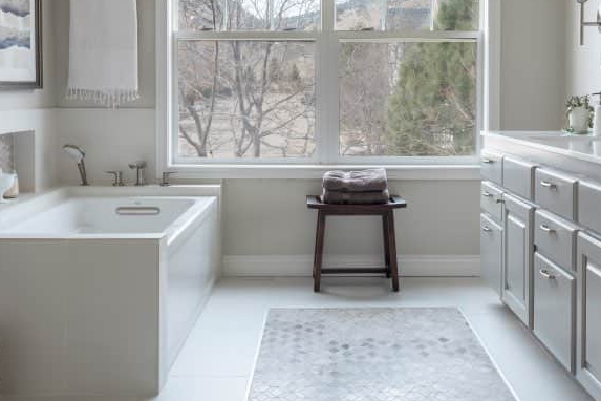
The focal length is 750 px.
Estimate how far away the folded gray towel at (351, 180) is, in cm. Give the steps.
Edges: (322, 181), (387, 179)
Real size ≈ 34.6 cm
Size in the image = √((387 - 322)² + (181 - 179)²) = 65 px
Depth = focal length × real size / size in the image = 750 × 34.6 / 65 = 399.2 cm
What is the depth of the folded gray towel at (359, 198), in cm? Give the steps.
Edges: (321, 198), (390, 197)
Real size ≈ 36.4 cm
Size in the image = √((390 - 321)² + (198 - 197)²) = 69 px
Depth = focal length × real size / size in the image = 750 × 36.4 / 69 = 395.7 cm
